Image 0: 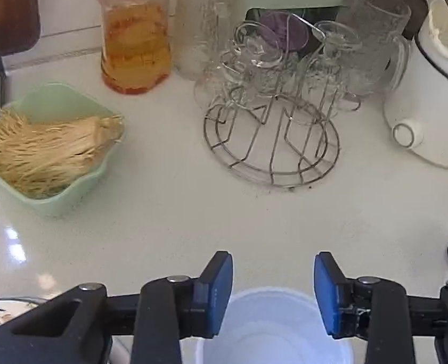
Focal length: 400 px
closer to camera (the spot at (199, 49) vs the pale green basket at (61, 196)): the pale green basket at (61, 196)
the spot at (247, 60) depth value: 40.4 cm
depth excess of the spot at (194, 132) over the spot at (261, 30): 7.8 cm
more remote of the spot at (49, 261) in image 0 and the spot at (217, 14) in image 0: the spot at (217, 14) in image 0
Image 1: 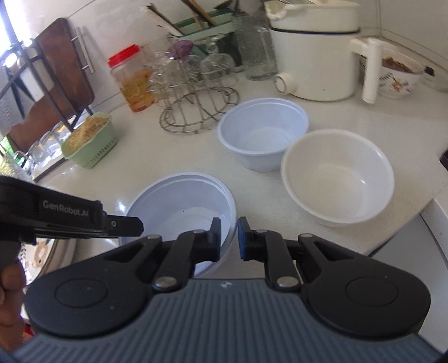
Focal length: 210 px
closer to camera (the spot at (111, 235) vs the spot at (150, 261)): the spot at (150, 261)
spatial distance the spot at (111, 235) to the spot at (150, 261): 9.1 cm
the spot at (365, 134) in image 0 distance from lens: 51.2 cm
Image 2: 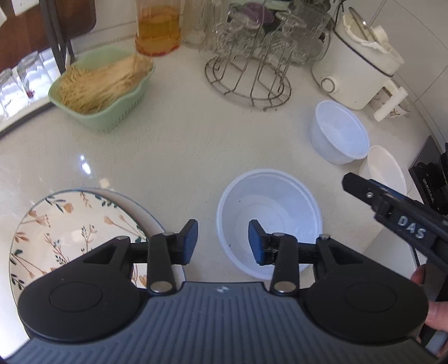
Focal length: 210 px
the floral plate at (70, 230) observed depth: 17.1 cm
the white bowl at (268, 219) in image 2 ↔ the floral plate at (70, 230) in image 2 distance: 22.9 cm
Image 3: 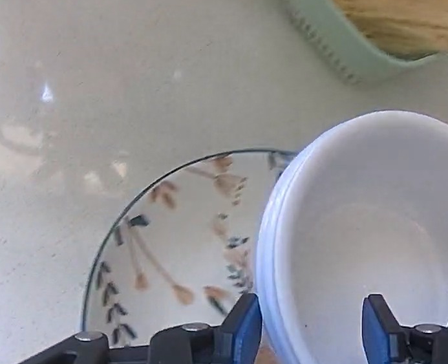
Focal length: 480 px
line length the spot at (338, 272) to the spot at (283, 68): 19.7 cm
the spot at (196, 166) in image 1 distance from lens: 29.7 cm
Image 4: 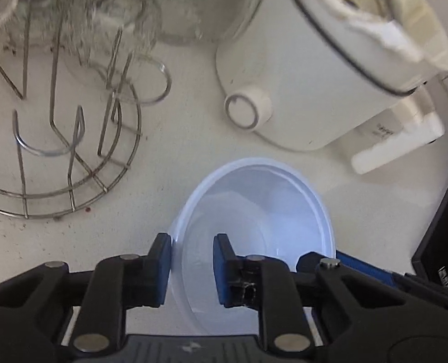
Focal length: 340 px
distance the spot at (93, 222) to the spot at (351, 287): 19.1 cm
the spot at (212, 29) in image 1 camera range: 39.2 cm
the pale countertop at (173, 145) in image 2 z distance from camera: 27.3 cm
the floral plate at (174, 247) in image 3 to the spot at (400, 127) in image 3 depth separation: 7.2 cm
